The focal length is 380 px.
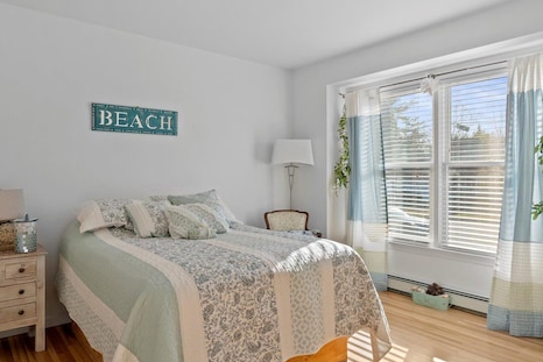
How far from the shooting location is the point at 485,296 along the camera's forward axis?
3487 mm

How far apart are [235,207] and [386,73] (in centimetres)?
219

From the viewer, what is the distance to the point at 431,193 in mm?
3860

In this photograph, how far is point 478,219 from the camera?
11.6ft

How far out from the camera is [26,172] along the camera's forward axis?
3000 mm

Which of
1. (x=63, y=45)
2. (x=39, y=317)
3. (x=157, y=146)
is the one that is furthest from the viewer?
(x=157, y=146)

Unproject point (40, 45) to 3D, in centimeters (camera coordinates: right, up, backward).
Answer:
(-190, 111, -305)

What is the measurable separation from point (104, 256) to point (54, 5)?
2.07 metres

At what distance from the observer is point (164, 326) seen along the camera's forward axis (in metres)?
1.62

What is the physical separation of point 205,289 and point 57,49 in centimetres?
257

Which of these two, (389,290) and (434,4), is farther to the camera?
(389,290)

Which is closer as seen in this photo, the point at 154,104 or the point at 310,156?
the point at 154,104

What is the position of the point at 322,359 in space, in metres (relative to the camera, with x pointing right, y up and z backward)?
(0.31, -1.11, -2.44)

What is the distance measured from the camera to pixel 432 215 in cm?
387

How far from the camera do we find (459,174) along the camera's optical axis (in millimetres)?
3675

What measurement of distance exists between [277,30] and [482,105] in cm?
199

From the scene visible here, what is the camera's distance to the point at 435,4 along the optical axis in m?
2.97

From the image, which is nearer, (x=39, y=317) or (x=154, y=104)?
(x=39, y=317)

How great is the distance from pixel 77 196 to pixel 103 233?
64 centimetres

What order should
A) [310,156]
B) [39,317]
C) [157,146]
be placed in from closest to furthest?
[39,317] < [157,146] < [310,156]

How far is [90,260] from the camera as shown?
95.0 inches

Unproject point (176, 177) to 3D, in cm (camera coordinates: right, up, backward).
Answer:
(-97, 4, -387)

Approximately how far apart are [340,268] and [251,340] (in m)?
0.77
